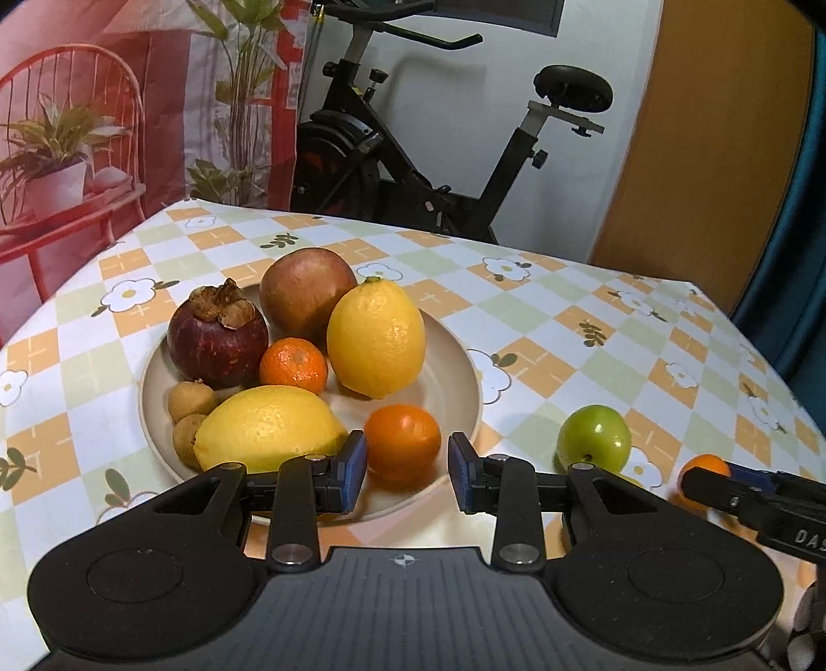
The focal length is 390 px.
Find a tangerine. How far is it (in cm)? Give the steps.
Pixel: (295, 364)
Edges: (262, 358), (327, 370)
Size in the image = sqrt((327 - 262)**2 + (370 - 358)**2) = 66 px
Physical size ~ 3.6 cm
Depth = focal length * physical size / size in the image = 390 * 3.6 / 66 = 21.3 cm
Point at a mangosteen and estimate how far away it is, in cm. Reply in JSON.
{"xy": [218, 341], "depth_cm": 18.3}
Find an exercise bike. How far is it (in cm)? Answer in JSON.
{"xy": [397, 155], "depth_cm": 103.0}
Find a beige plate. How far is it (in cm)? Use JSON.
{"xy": [465, 372], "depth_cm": 23.7}
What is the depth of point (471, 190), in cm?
126.6
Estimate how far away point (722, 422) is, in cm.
27.3
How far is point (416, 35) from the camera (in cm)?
96.3
